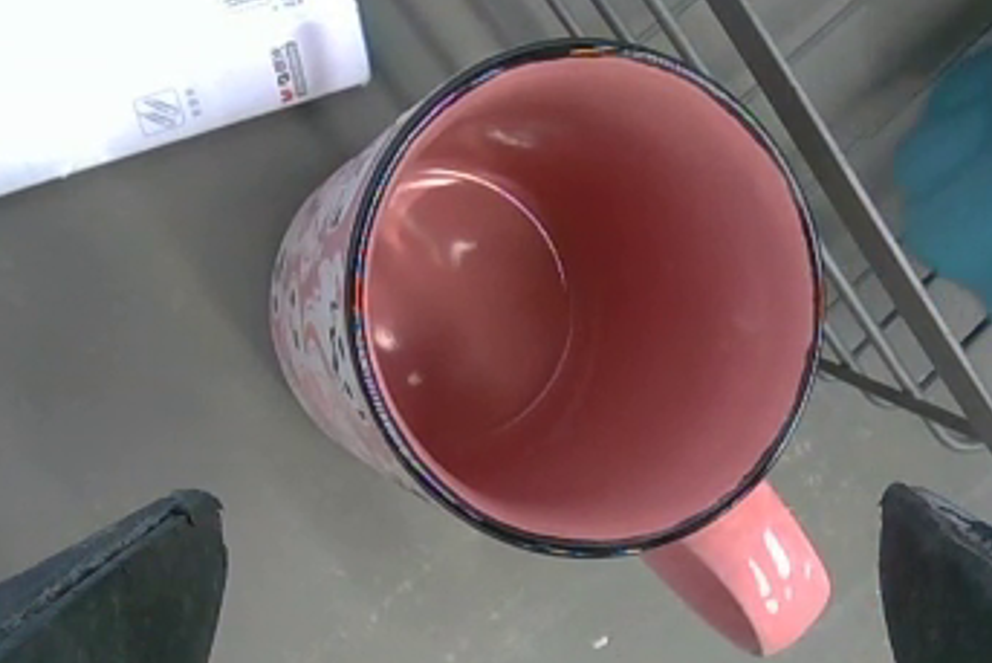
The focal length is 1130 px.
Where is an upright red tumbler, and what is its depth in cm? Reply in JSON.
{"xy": [582, 290], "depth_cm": 29.6}
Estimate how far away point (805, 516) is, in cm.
34.0
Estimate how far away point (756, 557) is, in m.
0.209
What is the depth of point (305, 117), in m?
0.286
